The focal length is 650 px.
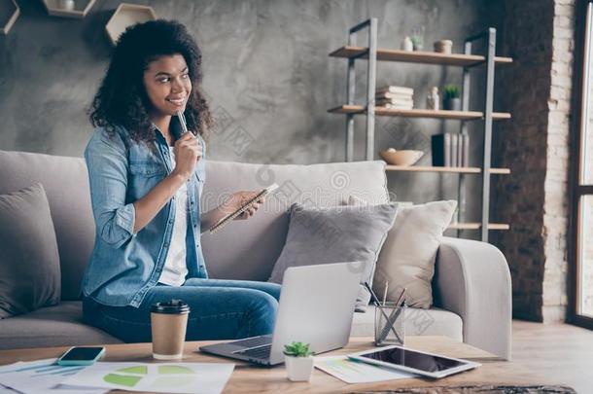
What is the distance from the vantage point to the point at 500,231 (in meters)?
4.64

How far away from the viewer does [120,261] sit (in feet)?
5.95

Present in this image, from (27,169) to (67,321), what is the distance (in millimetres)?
661

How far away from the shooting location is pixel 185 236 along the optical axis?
2.04 meters

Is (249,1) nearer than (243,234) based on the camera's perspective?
No

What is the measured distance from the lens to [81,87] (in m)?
4.03

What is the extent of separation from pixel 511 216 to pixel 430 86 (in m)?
1.08

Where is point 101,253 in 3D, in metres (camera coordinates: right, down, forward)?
(-0.55, 0.16, 1.84)

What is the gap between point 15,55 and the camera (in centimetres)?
390

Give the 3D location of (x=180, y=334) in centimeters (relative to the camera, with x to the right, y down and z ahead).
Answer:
(-24, 28, 132)

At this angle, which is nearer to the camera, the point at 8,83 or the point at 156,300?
the point at 156,300

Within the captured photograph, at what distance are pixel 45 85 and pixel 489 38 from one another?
282cm

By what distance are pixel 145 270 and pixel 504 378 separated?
1.01 meters

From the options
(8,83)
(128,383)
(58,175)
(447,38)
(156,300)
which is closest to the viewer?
(128,383)

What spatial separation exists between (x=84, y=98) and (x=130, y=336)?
2617 mm

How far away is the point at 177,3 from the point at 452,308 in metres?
2.82

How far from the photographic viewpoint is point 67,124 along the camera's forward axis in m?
4.00

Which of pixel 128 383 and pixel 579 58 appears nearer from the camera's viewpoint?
pixel 128 383

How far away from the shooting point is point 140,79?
1938 mm

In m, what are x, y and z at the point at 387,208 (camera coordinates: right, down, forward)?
(0.34, 0.04, 2.39)

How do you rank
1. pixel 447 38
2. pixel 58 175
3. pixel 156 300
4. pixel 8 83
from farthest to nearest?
1. pixel 447 38
2. pixel 8 83
3. pixel 58 175
4. pixel 156 300

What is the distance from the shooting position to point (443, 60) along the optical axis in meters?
4.37

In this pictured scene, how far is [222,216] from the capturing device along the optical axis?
6.97ft
